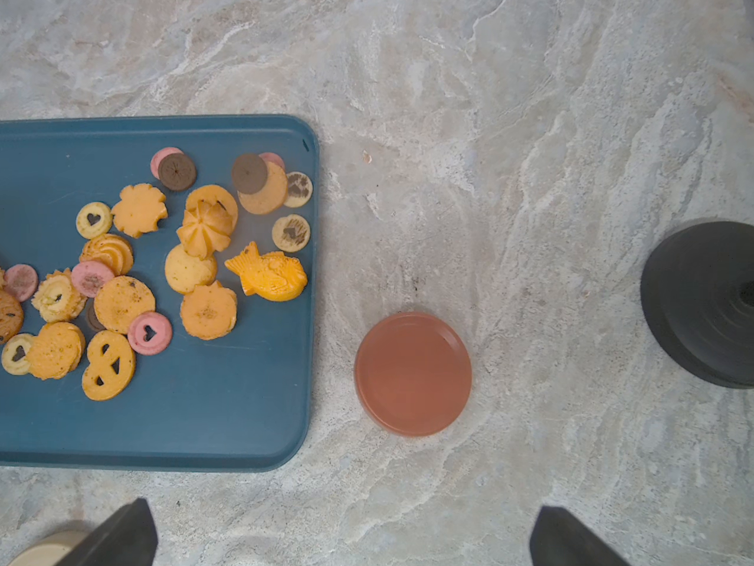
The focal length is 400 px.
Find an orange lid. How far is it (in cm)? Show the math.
Position in the image: (413, 374)
Opposite edges: (354, 374), (472, 374)
Size in the image = 472 - 354 = 118 px
Physical size ≈ 8.3 cm
Depth = focal length · physical size / size in the image = 400 · 8.3 / 118 = 28.1 cm
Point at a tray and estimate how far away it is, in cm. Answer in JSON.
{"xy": [190, 424], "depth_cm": 29.7}
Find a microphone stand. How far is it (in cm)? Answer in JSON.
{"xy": [733, 304], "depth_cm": 27.9}
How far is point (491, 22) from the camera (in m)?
0.37
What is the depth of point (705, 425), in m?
0.28
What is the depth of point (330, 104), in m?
0.36
